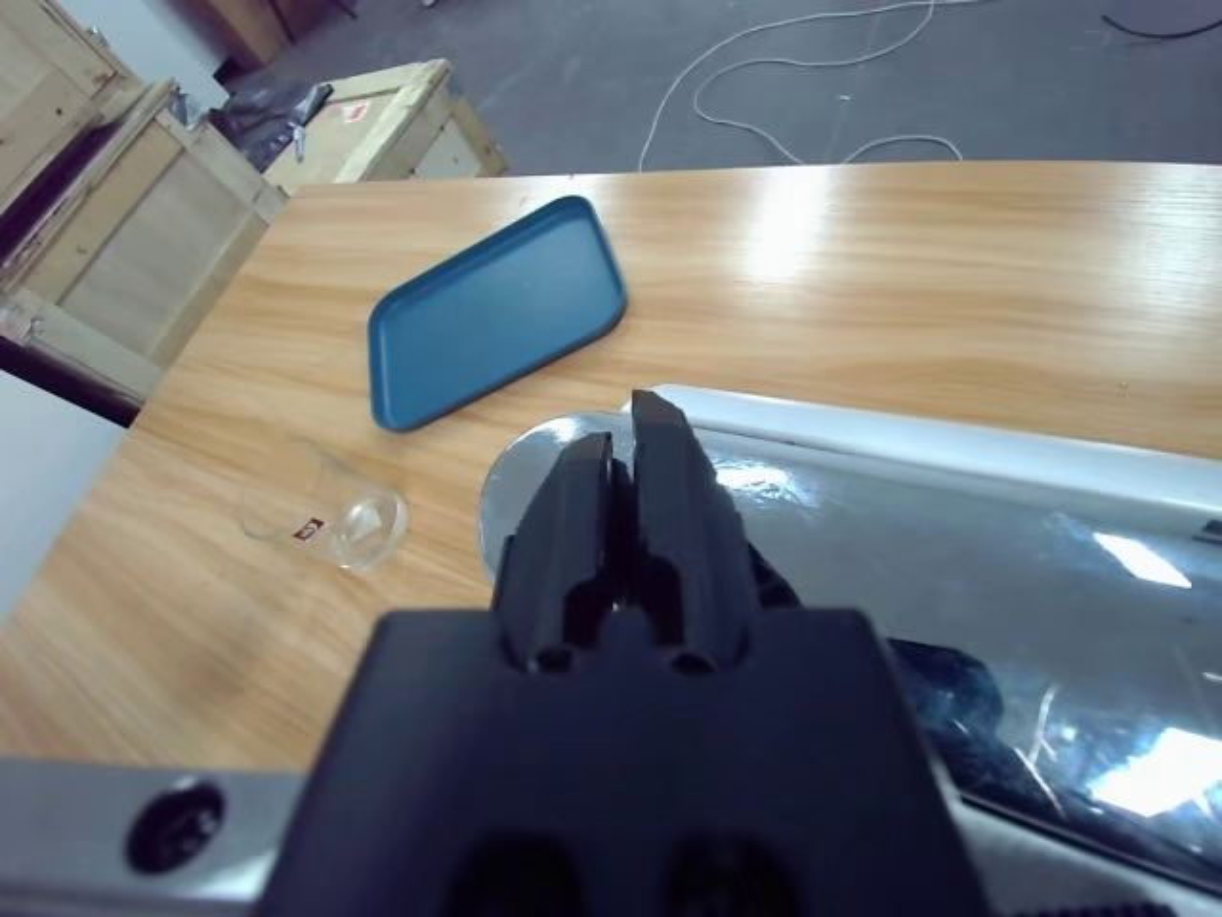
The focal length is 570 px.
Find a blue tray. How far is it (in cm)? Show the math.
Location: (531, 291)
Edge pixels: (370, 372), (609, 252)
Size in pixels = sqrt((609 - 370)^2 + (372 - 252)^2) = 267 px
Actual size ≈ 23.1 cm
Depth = focal length * actual size / size in pixels = 570 * 23.1 / 267 = 49.3 cm
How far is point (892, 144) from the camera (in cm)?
140.0
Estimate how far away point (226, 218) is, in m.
0.906
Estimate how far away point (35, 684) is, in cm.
49.9
